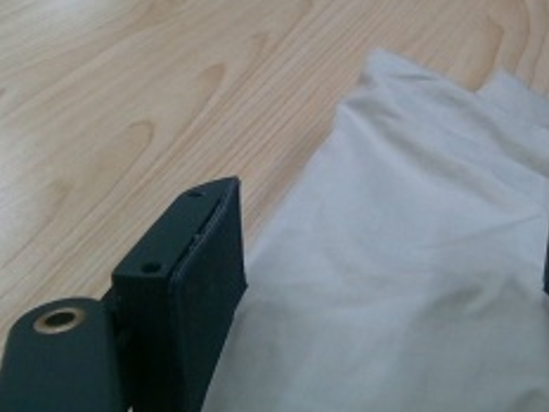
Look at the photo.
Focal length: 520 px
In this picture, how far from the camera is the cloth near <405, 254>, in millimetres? I'd estimate 164 mm.
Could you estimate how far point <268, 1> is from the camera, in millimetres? It's roughly 290 mm from the lens.
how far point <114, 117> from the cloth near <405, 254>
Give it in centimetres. About 13.3 cm.
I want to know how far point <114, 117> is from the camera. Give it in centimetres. The camera is 22.2 cm from point <114, 117>.
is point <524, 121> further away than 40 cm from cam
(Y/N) N.
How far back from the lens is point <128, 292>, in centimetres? The camera is 7.4 cm from point <128, 292>.
